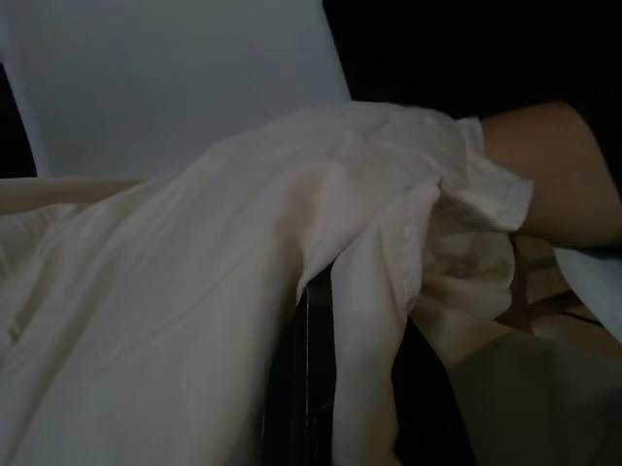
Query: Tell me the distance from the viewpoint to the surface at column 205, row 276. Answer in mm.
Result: It's roughly 98 mm from the lens.
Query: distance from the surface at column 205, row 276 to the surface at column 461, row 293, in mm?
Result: Straight line: 74 mm.
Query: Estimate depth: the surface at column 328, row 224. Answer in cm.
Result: Roughly 9.7 cm.
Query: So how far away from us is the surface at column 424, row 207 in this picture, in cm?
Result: 8.5 cm or so.
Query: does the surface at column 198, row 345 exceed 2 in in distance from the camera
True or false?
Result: true
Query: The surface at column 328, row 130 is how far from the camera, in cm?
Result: Its depth is about 14.9 cm.
